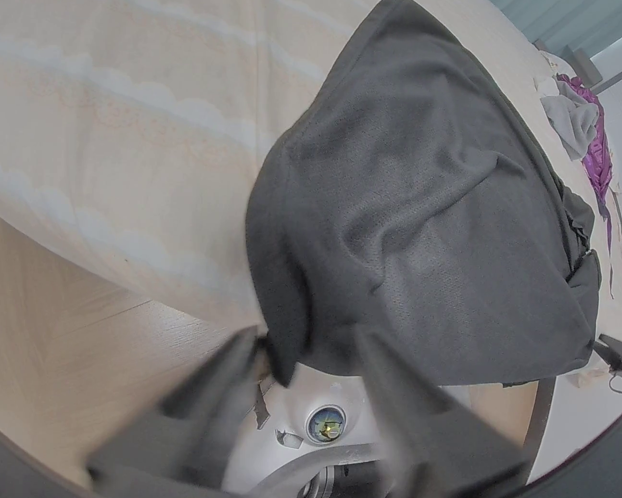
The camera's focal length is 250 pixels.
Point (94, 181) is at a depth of 9.2 centimeters.
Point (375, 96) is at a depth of 15.7 centimeters.
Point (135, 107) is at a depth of 9.9 centimeters.
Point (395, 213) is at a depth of 15.4 centimeters.
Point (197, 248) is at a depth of 11.1 centimeters.
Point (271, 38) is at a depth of 13.7 centimeters.
